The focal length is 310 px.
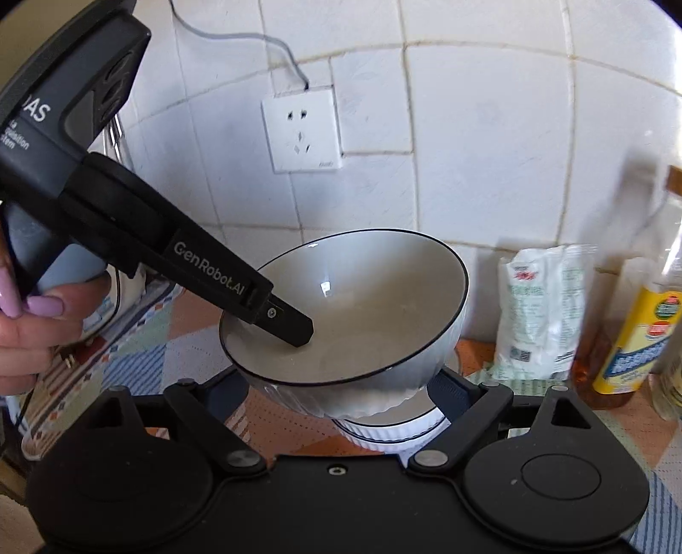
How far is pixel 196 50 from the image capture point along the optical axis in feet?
0.96

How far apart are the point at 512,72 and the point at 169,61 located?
43.3 centimetres

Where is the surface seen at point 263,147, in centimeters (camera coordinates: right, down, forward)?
(-9.1, -17.7, 35.0)

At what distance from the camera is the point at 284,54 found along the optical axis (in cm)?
26.5

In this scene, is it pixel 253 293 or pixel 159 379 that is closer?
pixel 253 293

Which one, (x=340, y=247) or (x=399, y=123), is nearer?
(x=340, y=247)

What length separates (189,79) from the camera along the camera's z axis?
32.3 centimetres

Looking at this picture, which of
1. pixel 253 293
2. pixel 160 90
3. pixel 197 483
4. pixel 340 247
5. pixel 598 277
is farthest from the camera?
pixel 160 90

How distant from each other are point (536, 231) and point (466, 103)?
0.14 meters

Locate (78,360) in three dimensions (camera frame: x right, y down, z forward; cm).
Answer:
(-47.8, 12.3, 42.8)

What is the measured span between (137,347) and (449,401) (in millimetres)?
502

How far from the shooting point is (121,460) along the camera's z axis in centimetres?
4.7

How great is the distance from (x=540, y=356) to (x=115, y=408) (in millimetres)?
337

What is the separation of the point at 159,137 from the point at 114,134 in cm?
14.2

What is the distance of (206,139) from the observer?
1.236ft

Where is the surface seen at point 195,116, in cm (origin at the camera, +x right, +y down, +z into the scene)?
(-19.8, -24.6, 35.8)

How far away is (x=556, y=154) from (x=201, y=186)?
463 mm

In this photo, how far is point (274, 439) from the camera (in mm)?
300

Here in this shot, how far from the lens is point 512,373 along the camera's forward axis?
0.989 feet

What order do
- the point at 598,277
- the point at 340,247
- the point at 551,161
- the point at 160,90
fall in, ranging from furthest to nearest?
the point at 160,90
the point at 598,277
the point at 551,161
the point at 340,247

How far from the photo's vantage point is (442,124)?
0.829ft

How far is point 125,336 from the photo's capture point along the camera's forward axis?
0.46 m

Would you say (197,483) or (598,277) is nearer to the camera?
(197,483)
